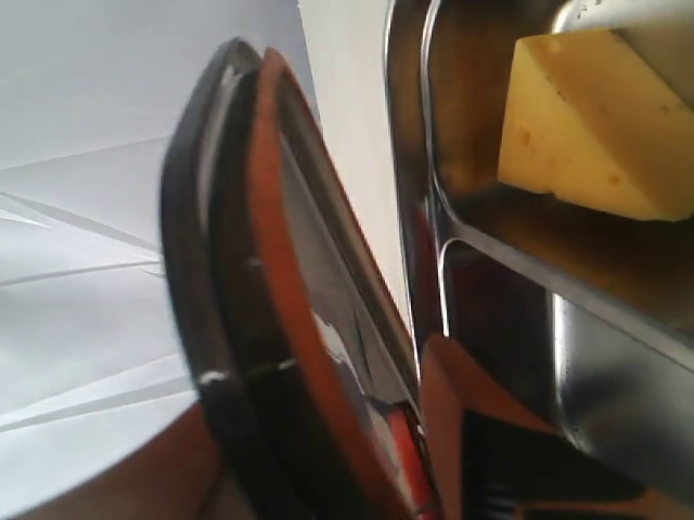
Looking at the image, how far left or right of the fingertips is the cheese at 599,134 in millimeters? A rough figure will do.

right 64 mm

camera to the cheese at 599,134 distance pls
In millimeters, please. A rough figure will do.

141 mm

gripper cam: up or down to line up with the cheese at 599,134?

up

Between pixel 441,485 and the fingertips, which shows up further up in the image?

the fingertips

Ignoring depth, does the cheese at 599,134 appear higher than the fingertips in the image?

yes

